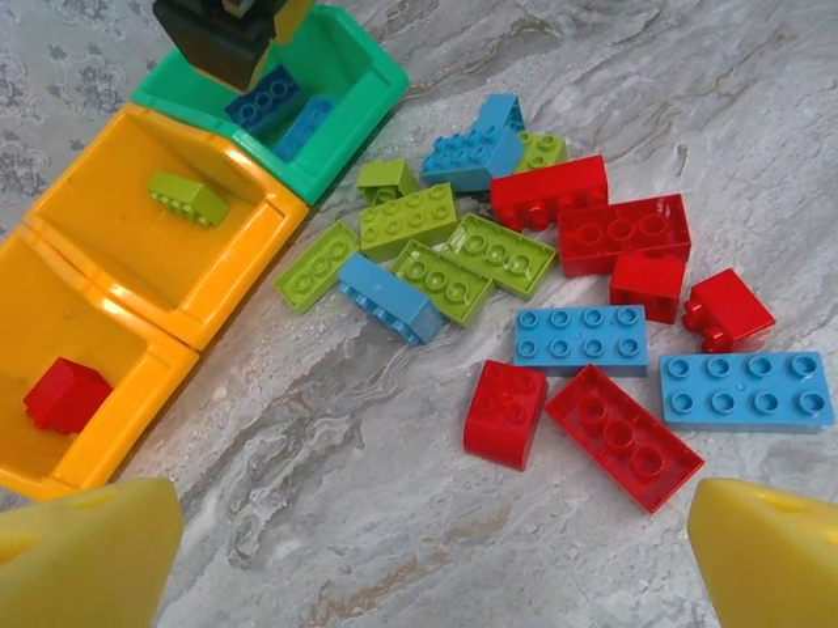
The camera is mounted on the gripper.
Q1. If you read the photo like a line of English text, does the light blue lego seen at (726, 391) come before or after the middle?
A1. After

Q2. If you nudge a selection box from the light blue lego seen at (726, 391) to the blue brick seen at (559, 340) on this image using arrow keys, do you press right or left?
A2. Left

Q3. In top-left-origin pixel coordinates, would checking whether the y of the light blue lego seen at (726, 391) is below the y of the lime green lego seen at (458, 291) numerically return true?
A3. No

